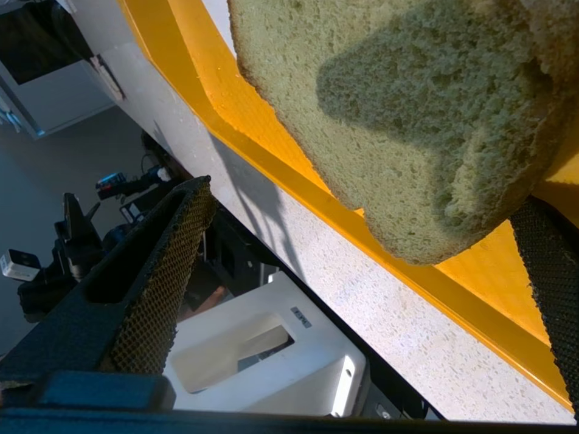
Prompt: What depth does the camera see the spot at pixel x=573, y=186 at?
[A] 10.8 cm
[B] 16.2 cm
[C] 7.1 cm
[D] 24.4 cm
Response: A

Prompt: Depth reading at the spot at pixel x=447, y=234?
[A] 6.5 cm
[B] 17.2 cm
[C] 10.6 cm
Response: C

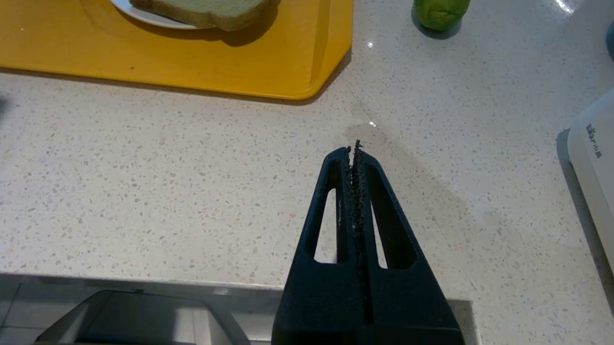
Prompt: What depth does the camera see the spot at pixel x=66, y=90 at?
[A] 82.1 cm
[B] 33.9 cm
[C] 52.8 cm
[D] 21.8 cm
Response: B

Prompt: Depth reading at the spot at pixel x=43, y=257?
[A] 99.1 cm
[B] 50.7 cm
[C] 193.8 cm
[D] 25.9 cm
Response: D

